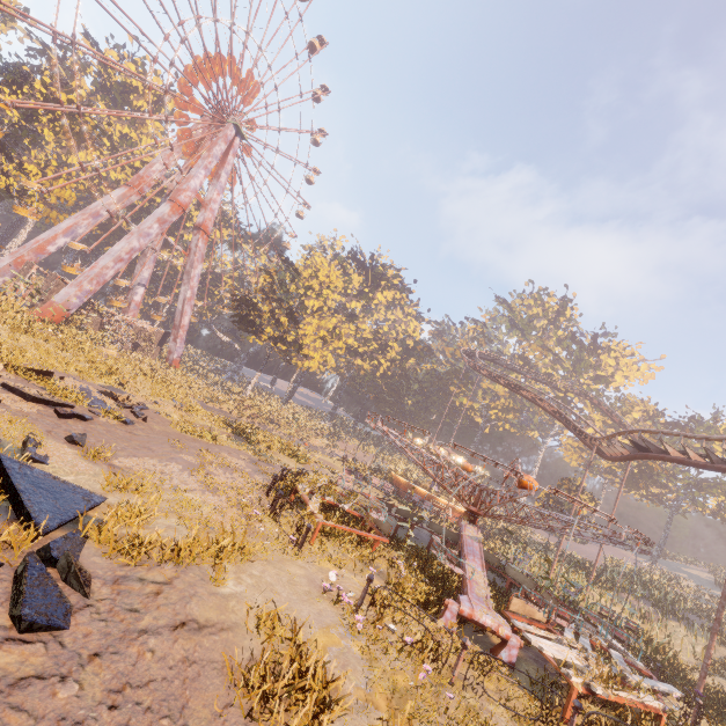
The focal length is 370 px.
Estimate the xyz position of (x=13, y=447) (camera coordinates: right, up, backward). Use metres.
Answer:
(-7.45, -1.80, -7.89)

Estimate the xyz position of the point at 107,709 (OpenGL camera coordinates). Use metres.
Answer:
(-2.54, -3.44, -3.68)

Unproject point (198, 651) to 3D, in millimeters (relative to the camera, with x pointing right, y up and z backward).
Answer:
(-2116, -3711, -4773)

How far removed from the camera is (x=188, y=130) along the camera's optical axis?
38.9 meters

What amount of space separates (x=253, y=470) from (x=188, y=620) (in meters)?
9.82

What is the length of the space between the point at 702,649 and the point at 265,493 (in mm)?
25941

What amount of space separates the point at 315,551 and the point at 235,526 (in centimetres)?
208

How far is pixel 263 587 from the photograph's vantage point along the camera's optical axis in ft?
21.6

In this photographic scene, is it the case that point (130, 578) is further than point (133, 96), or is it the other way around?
point (133, 96)

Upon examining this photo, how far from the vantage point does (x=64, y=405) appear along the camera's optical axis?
481 inches

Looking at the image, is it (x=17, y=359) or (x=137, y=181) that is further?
(x=137, y=181)

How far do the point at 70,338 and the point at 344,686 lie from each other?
84.9 ft

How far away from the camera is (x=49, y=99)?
3569 centimetres

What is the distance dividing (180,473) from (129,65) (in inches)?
2843

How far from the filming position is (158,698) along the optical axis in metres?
4.03

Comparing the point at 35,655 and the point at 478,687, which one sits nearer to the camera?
the point at 35,655

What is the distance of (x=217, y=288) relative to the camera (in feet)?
237

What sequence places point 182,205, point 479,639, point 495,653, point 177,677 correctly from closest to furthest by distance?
point 177,677, point 495,653, point 479,639, point 182,205

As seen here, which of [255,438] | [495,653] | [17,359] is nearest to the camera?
[495,653]

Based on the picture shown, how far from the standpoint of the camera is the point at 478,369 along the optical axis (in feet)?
142

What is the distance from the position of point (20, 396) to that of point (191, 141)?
3874 cm

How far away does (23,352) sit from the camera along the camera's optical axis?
16071mm

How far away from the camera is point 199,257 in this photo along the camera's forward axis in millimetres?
40828
